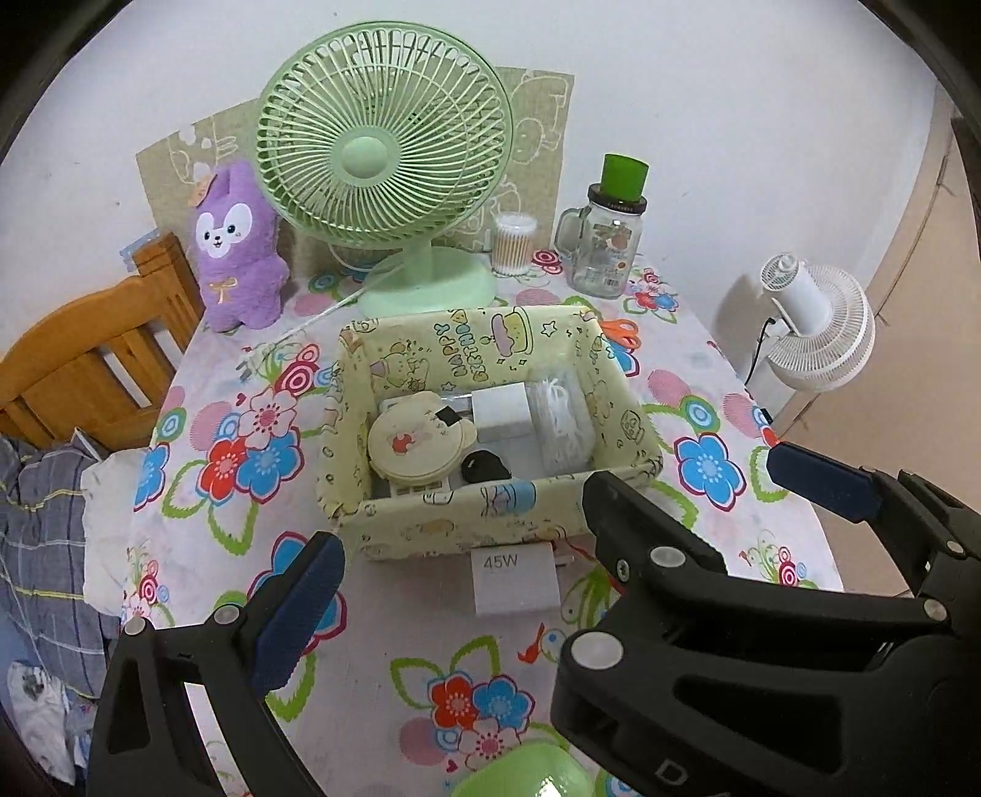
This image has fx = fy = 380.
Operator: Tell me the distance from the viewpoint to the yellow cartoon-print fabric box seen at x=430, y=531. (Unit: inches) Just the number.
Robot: 7.8
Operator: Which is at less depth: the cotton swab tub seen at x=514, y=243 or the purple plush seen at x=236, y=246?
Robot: purple plush
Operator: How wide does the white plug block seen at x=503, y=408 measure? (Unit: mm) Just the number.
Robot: 44
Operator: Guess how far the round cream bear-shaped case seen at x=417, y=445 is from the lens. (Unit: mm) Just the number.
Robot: 270
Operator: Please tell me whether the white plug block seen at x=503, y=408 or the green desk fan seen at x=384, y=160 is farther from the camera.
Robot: white plug block
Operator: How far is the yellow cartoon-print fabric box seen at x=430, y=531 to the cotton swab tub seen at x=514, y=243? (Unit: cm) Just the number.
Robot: 38.0
